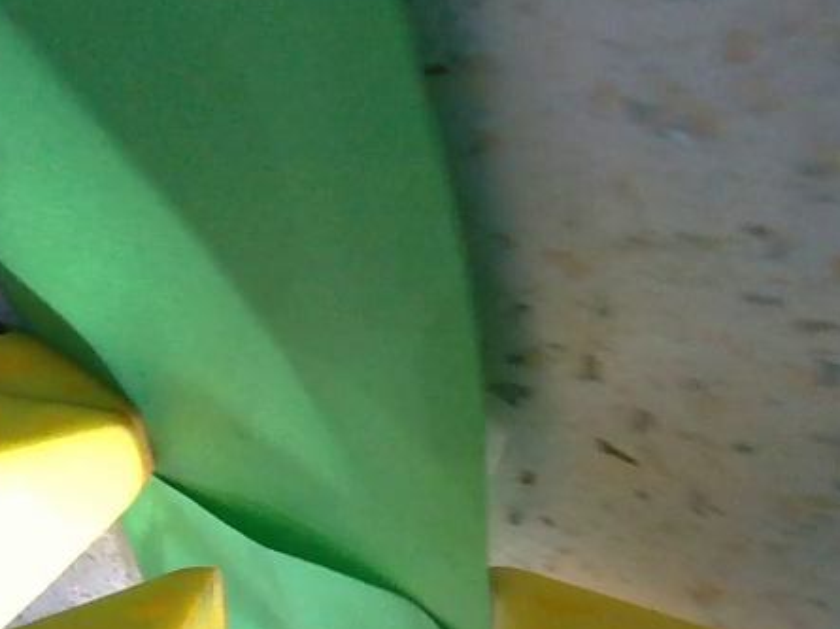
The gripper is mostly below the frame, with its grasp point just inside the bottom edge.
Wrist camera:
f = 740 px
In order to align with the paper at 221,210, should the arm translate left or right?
left

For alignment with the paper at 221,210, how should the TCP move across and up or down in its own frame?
left 1.5 cm, up 4.7 cm

